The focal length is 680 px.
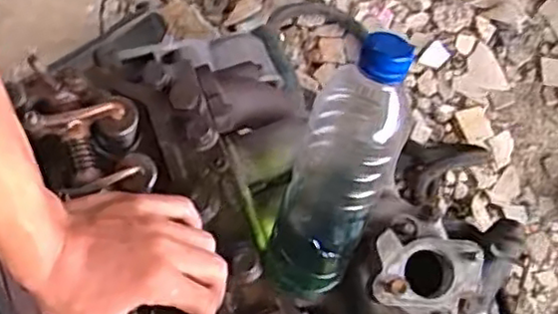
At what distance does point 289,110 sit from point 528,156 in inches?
27.54

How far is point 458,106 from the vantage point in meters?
1.197

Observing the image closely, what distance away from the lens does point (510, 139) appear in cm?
118.1

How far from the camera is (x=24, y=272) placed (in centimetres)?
40.5

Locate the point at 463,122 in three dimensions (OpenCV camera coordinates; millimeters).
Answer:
(320, -60, 1177)

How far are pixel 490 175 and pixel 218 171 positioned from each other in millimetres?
730

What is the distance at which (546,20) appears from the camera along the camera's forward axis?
48.81 inches

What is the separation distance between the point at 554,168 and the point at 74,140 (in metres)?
0.907

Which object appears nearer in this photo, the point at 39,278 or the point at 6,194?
the point at 6,194

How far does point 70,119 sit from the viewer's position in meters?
0.489

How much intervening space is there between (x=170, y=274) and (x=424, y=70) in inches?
34.18

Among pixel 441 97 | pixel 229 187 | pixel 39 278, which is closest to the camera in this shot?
pixel 39 278

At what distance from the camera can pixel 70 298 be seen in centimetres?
41.9

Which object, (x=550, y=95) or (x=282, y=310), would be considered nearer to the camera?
(x=282, y=310)

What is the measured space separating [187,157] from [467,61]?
808 mm

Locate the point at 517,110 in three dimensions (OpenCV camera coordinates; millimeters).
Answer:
(421, -83, 1198)

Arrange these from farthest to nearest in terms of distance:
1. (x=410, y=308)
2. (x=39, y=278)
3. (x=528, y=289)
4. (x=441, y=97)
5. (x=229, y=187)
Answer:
1. (x=441, y=97)
2. (x=528, y=289)
3. (x=229, y=187)
4. (x=410, y=308)
5. (x=39, y=278)

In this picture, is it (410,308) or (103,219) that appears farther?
(410,308)

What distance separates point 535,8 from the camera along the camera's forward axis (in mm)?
1247

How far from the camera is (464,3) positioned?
49.35 inches

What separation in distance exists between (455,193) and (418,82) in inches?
8.22

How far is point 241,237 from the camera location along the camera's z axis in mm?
564

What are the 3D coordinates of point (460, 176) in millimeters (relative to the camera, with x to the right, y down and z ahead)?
(307, 34, 1148)
